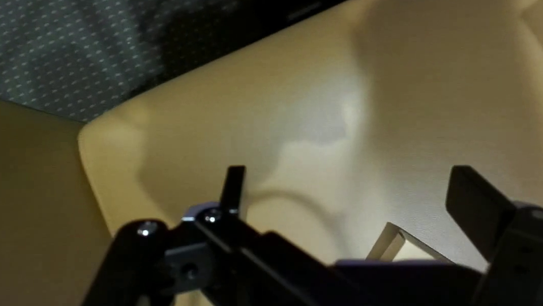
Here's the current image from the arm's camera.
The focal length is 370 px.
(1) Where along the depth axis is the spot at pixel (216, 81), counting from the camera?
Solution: 419 millimeters.
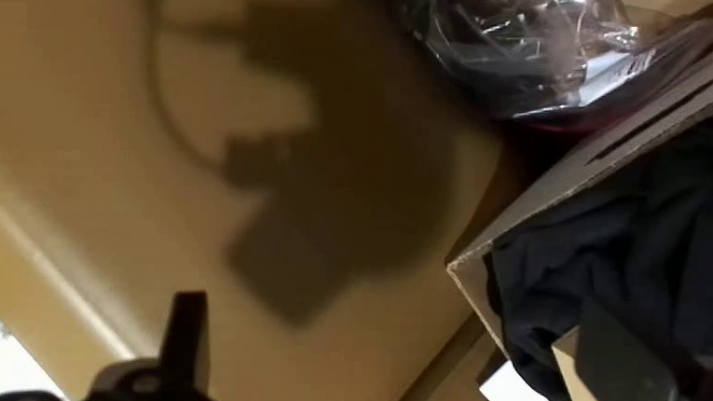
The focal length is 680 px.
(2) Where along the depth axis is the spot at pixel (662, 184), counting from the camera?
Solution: 425 millimeters.
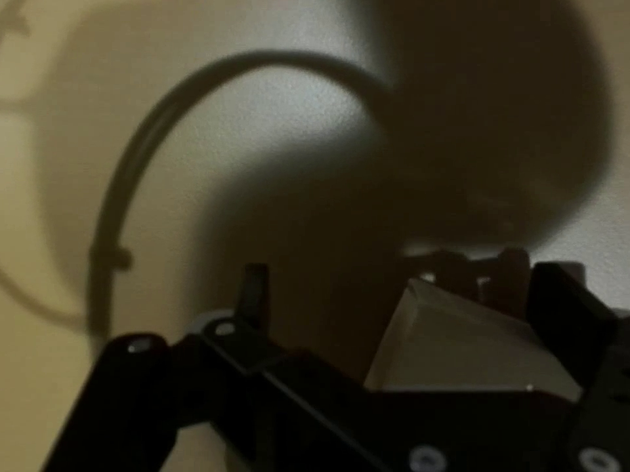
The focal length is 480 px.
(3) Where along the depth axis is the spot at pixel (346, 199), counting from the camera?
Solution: 207 millimeters.
